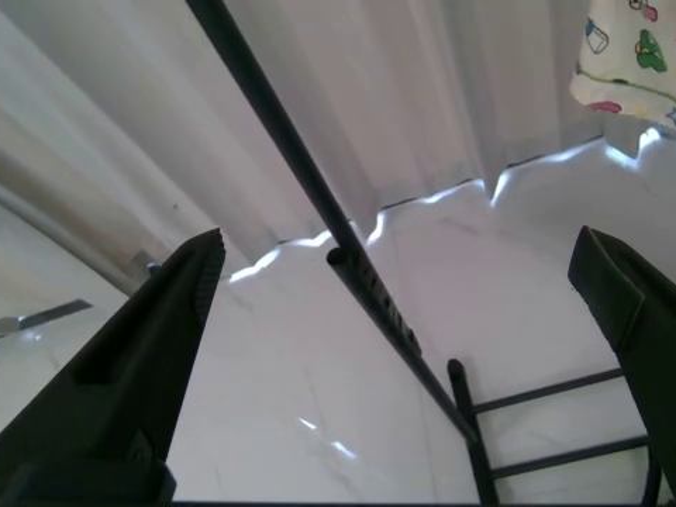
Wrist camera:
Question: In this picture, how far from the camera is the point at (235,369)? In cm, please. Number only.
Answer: 134.5

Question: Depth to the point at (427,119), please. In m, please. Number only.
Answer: 1.125

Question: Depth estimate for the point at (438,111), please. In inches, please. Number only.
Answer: 43.7

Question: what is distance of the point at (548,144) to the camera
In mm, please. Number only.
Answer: 1250

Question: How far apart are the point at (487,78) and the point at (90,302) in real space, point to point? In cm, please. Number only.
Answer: 137.3

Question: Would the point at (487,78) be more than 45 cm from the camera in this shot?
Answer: yes

